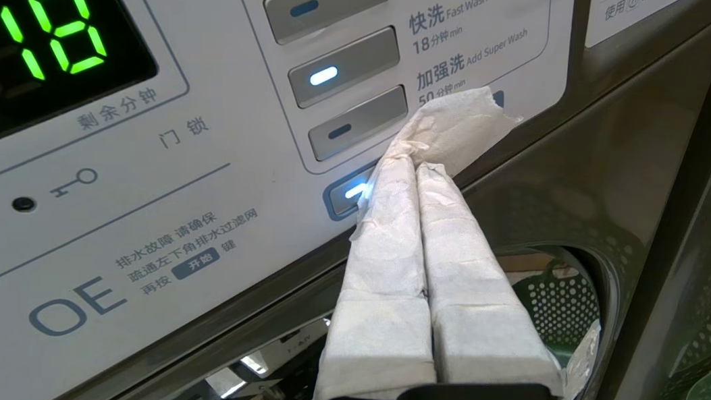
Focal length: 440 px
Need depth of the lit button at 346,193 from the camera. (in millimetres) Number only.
123
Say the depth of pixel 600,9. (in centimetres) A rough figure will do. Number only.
15
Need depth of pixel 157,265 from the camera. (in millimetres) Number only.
104
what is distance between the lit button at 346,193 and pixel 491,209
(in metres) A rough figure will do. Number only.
0.08
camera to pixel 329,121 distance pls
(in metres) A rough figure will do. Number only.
0.11
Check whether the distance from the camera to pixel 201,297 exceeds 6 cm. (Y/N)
Y
